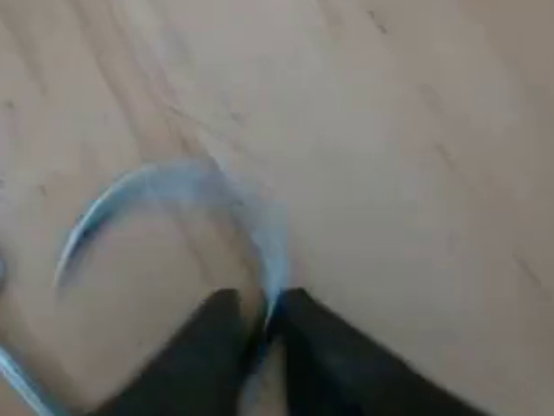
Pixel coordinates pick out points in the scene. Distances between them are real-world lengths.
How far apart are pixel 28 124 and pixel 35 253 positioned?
0.021 metres

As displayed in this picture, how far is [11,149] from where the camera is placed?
8.7 cm

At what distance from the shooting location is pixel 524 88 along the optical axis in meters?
0.100

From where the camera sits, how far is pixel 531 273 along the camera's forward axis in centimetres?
9.8

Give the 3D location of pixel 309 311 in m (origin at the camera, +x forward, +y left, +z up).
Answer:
(0.094, -0.005, -0.016)

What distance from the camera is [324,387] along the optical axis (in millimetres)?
78

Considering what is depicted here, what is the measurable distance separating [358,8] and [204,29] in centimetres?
2.5

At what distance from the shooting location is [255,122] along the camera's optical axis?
9.3 centimetres

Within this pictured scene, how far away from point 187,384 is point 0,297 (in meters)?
0.035

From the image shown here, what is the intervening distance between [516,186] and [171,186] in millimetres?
55

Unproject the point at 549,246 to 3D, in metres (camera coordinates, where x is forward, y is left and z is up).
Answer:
(0.099, -0.043, -0.006)

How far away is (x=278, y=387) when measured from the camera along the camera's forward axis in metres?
0.093

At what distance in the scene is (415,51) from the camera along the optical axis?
0.097 meters

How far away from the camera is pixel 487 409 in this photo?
0.096 m
